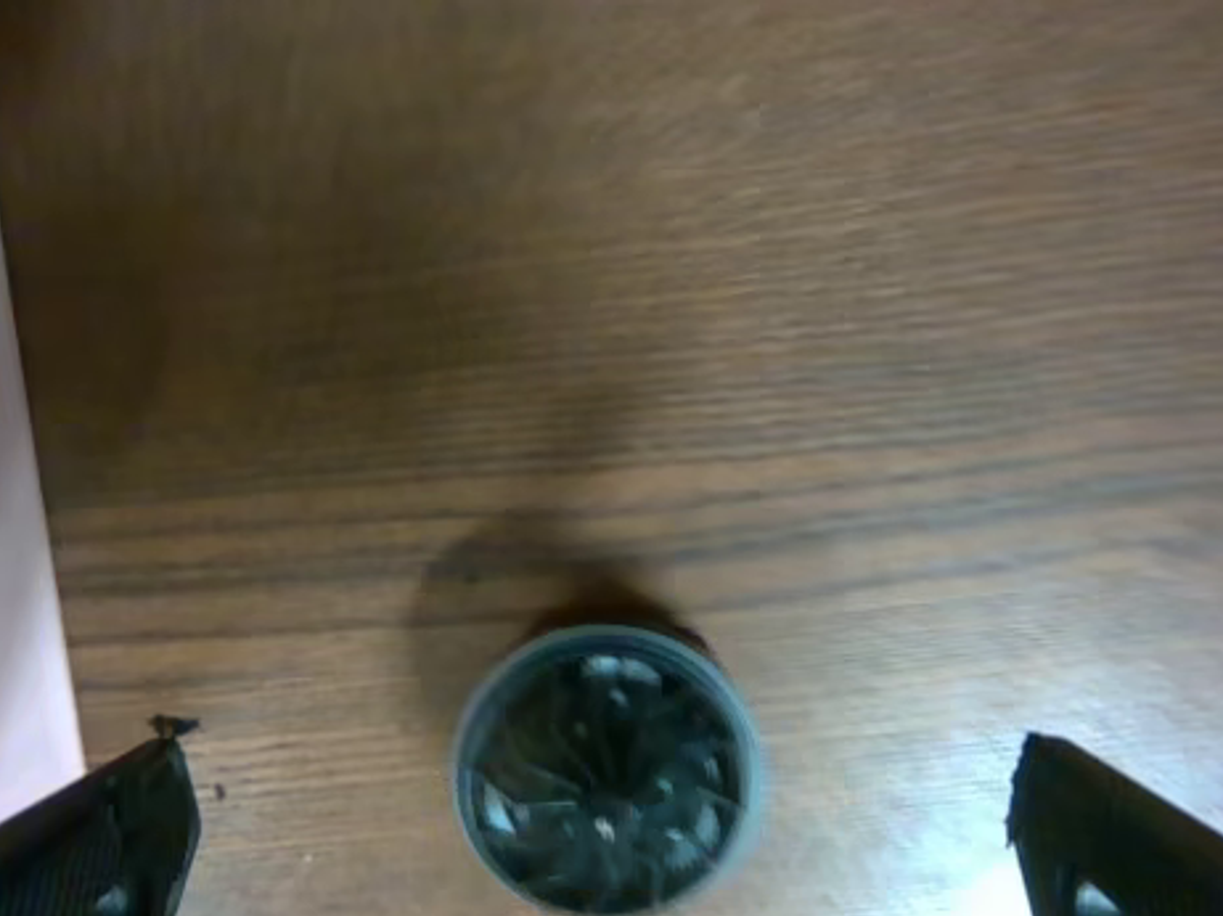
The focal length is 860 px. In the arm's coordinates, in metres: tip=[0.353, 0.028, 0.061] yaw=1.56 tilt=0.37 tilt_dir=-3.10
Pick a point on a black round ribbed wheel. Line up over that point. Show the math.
Black round ribbed wheel: pixel (604, 745)
Spot straight below the gripper: (588, 667)
Offset right in the picture ≈ 0.003 m
Offset up in the picture ≈ -0.012 m
Picture right, in the arm's axes = (cos(yaw), sin(yaw)) = (cos(1.56), sin(1.56)) = (0.011, 1.000)
Picture up, in the arm's axes = (-sin(yaw), cos(yaw)) = (-1.000, 0.011)
Move = offset right * picture right + offset up * picture up = 0.003 * (0.011, 1.000) + (-0.012) * (-1.000, 0.011) = (0.012, 0.003) m
New position = tip + move = (0.353, 0.028) + (0.012, 0.003) = (0.365, 0.031) m
Distance to move = sqrt(0.012^2 + 0.003^2) = 0.012 m
Lined up before the move (within 0.02 m)? 0.012 < 0.02, so yes
